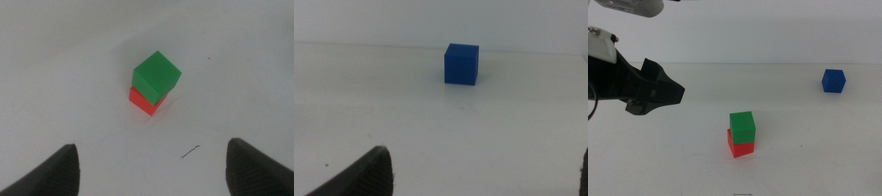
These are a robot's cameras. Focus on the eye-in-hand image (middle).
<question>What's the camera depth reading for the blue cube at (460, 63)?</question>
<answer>488 millimetres</answer>
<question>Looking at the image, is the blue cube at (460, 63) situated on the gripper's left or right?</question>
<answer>left</answer>
